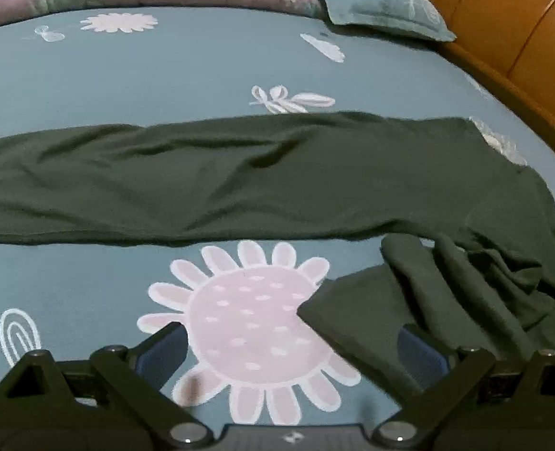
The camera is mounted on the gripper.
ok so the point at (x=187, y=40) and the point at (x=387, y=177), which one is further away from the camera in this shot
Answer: the point at (x=187, y=40)
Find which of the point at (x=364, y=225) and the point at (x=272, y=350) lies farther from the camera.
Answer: the point at (x=364, y=225)
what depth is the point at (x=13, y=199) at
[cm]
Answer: 21.7 centimetres
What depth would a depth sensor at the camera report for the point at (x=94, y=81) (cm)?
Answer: 36.6 centimetres
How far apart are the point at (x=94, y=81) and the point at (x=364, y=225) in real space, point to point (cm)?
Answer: 35.0 centimetres
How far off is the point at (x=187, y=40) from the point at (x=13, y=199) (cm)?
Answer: 40.0 centimetres
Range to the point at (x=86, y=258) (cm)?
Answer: 21.3 centimetres
